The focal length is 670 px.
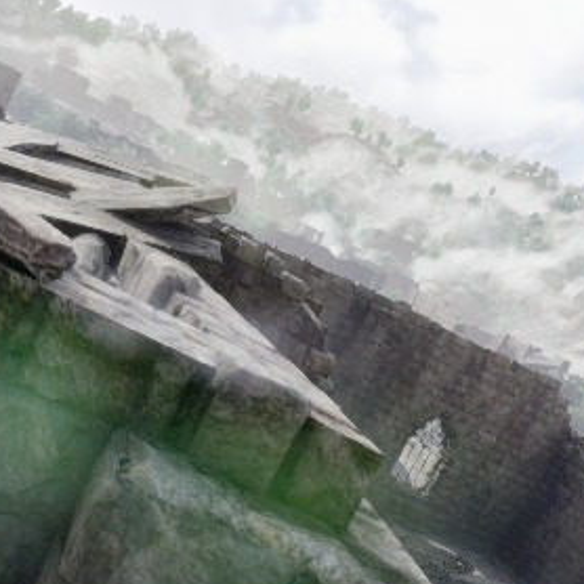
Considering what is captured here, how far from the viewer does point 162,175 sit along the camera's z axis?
34.2 ft

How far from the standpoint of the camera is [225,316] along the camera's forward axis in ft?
12.9

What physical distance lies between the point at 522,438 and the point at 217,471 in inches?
1038

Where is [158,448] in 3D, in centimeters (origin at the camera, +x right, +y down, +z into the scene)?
(-45, 51, 220)

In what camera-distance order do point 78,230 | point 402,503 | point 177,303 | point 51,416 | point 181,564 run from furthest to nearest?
point 402,503 → point 78,230 → point 177,303 → point 51,416 → point 181,564

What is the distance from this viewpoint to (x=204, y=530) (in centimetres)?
202

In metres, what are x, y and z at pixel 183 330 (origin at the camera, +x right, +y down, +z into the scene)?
(-0.44, 0.15, 2.63)

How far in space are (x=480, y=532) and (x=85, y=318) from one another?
2757 centimetres

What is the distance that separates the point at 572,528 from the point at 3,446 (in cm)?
2699

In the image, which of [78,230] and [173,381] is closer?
[173,381]

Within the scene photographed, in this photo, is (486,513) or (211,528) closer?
(211,528)

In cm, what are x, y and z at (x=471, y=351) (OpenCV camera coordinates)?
(629, 208, 2542)

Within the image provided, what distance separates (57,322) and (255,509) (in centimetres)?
87

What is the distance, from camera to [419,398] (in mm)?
25230

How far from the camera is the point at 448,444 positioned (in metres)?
26.0

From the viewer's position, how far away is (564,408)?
2702cm

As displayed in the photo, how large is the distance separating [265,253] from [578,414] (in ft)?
218

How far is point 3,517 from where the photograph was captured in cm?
217

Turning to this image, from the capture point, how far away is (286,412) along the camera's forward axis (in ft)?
7.70

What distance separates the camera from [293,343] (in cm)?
1303

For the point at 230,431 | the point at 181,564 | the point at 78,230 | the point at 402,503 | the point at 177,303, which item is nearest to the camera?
the point at 181,564

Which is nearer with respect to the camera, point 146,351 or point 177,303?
point 146,351

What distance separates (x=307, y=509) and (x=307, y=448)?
0.76ft
